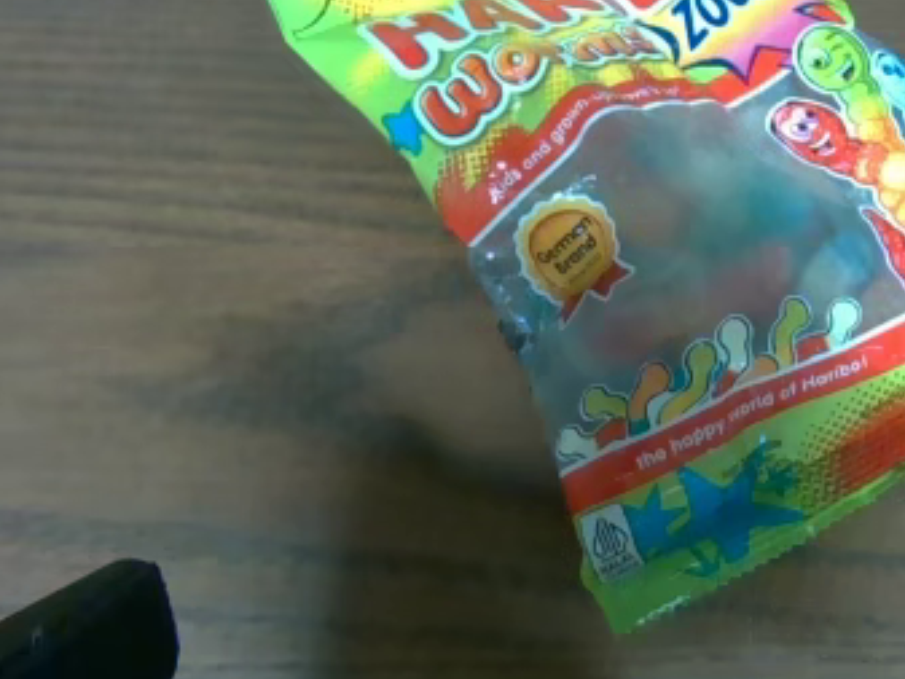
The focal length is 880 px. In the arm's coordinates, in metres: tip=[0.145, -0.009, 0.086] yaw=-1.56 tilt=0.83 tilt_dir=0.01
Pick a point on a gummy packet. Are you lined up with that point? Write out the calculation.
Gummy packet: pixel (790, 288)
Spot straight below the gripper: (558, 624)
Offset right in the image ≈ 0.047 m
Offset up in the image ≈ 0.065 m
Image right, in the arm's axes = (cos(yaw), sin(yaw)) = (cos(-1.56), sin(-1.56)) = (0.011, -1.000)
Image up, in the arm's axes = (-sin(yaw), cos(yaw)) = (1.000, 0.011)
Move = offset right × image right + offset up × image up = 0.047 × (0.011, -1.000) + 0.065 × (1.000, 0.011) = (0.066, -0.046) m
New position = tip + move = (0.145, -0.009) + (0.066, -0.046) = (0.211, -0.055) m
Distance to move = √(0.066² + (-0.046)²) = 0.080 m
Lined up (within 0.02 m)? 0.080 ≥ 0.02, so no
